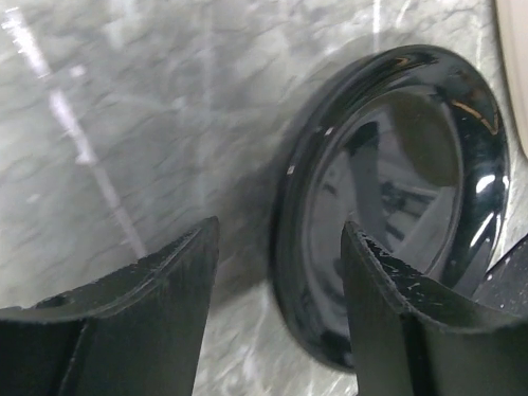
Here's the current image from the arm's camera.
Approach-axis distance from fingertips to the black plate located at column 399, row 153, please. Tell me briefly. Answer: Roughly 0.049m ahead of the tips.
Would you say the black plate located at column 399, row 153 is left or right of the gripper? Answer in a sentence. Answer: I'm going with right.
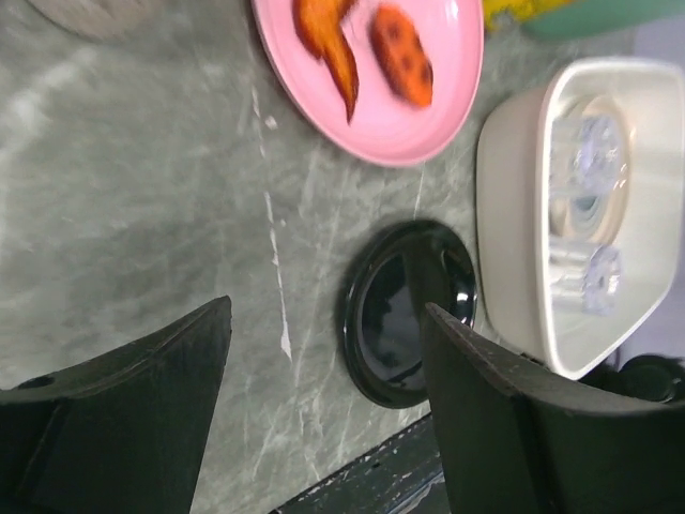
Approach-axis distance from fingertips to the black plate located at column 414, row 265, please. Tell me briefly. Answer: Roughly 0.127m ahead of the tips.
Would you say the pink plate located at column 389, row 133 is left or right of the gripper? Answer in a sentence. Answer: I'm going with right.
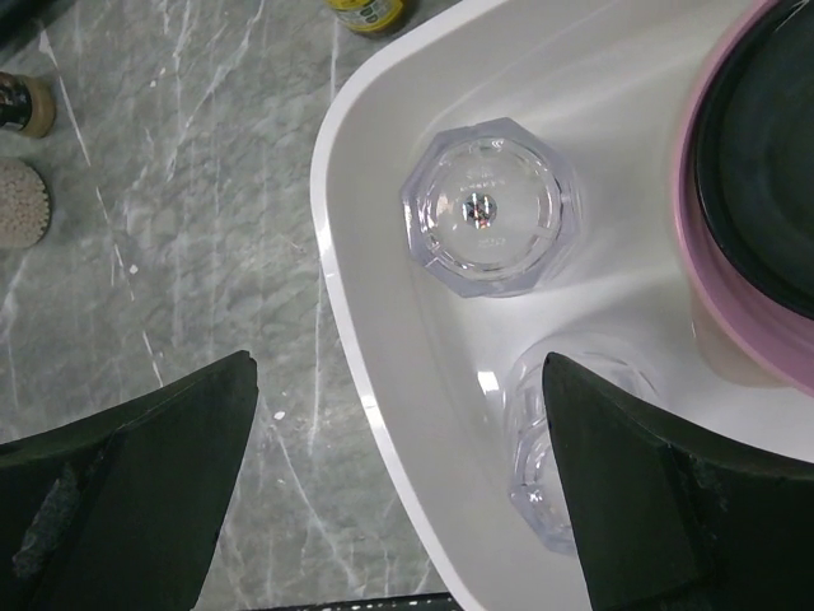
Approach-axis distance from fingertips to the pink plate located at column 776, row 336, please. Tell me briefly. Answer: Roughly 0.044m ahead of the tips.
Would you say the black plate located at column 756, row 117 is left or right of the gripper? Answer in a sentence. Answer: I'm going with right.
